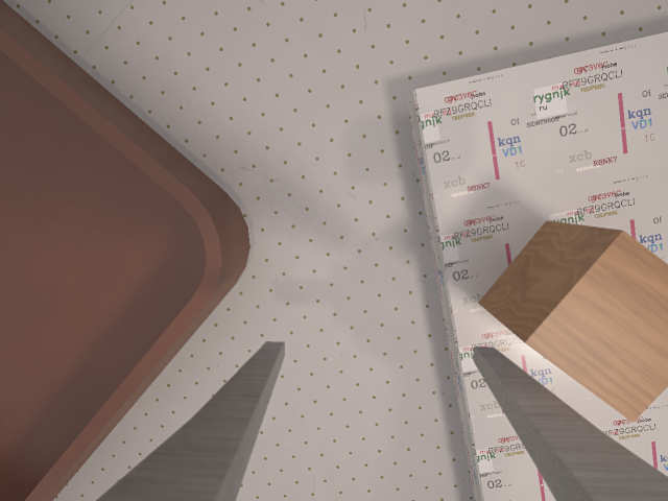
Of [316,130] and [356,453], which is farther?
[356,453]

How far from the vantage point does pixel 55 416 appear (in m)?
0.223

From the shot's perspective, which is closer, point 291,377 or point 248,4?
point 248,4

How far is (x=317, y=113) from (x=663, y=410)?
22.9 centimetres

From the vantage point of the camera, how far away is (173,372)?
218mm

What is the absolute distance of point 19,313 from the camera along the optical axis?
0.702 feet

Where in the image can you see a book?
(519, 181)

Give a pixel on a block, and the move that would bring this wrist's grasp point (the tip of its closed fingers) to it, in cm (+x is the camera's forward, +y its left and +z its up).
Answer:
(591, 310), offset (-0.2, -7.4, 1.4)

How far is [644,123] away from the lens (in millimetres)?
165

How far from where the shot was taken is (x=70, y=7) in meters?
0.191

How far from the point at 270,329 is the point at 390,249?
0.267 ft

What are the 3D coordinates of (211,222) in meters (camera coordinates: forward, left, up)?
(0.158, 0.052, 0.012)

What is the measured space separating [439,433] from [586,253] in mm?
137

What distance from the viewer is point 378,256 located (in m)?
0.202

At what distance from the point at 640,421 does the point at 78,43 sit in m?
0.347

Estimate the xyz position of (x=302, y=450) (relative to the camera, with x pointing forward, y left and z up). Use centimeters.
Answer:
(22.1, 1.9, -11.9)

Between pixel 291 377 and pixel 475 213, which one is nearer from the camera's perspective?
pixel 475 213

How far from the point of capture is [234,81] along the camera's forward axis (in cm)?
19.2

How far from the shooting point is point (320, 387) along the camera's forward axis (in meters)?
0.215
